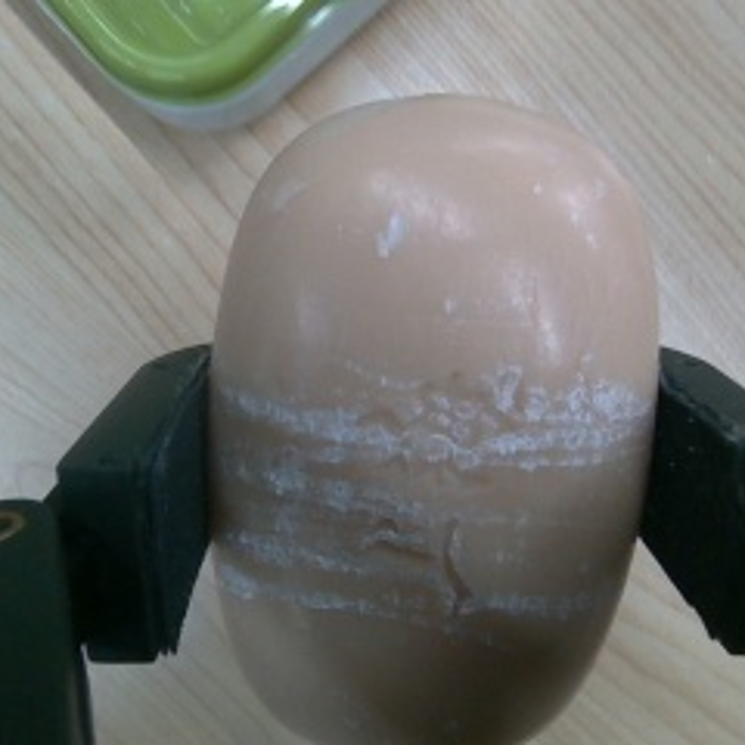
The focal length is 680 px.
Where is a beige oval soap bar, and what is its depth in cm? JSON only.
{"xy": [433, 349], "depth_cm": 7.5}
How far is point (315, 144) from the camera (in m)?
0.082
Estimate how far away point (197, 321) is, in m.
0.165
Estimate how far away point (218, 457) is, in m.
0.087
